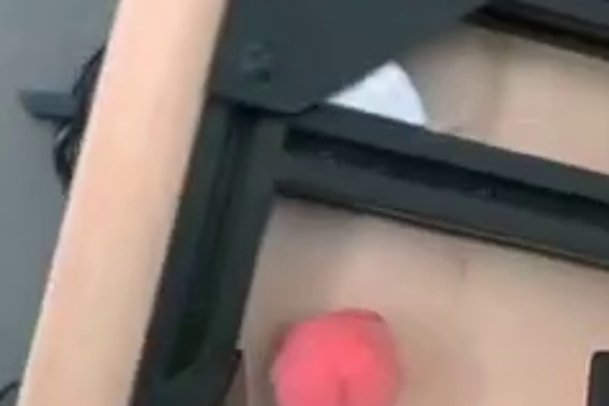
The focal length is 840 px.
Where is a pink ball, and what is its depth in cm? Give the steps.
Pixel: (332, 361)
Opposite edges: (272, 385), (396, 361)
Size in the image = √((396 - 272)² + (385 - 361)²) = 126 px
Physical size ≈ 2.8 cm
Depth = focal length × physical size / size in the image = 840 × 2.8 / 126 = 18.7 cm
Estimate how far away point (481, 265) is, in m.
0.22
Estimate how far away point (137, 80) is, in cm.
20.0
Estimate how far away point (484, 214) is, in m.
0.20
